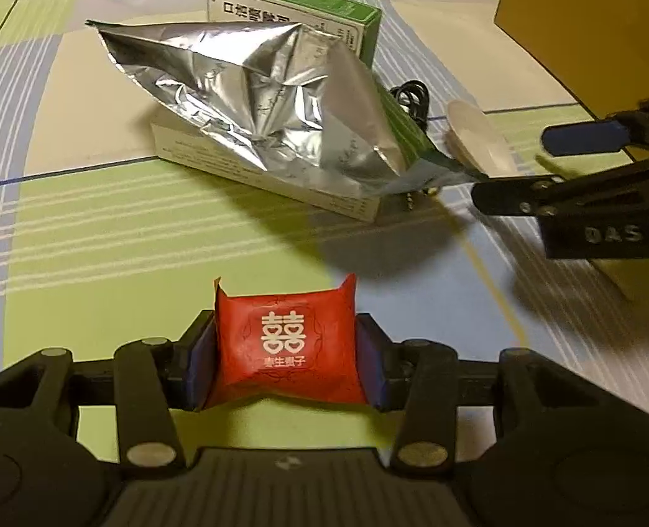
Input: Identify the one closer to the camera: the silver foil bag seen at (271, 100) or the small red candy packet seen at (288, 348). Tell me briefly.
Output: It looks like the small red candy packet is nearer.
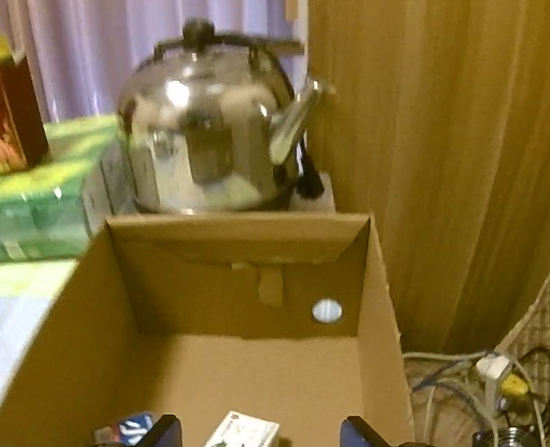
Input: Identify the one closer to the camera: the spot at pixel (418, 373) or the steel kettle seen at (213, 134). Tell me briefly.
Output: It looks like the steel kettle seen at (213, 134) is nearer.
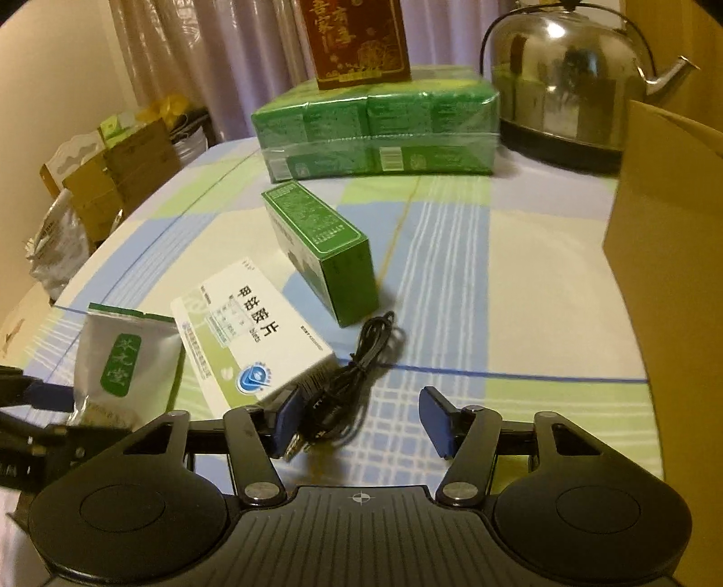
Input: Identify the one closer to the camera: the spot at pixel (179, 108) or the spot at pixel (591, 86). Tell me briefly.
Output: It looks like the spot at pixel (591, 86) is nearer.
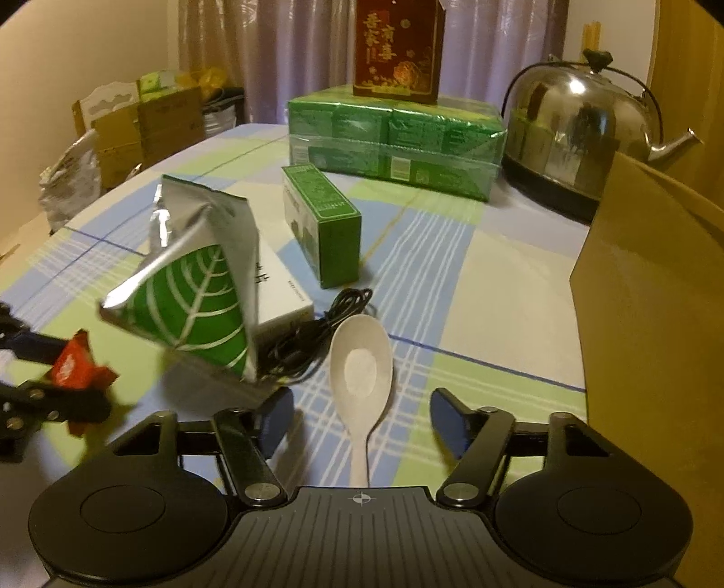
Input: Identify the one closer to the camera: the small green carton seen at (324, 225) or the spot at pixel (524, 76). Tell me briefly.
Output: It looks like the small green carton seen at (324, 225) is nearer.
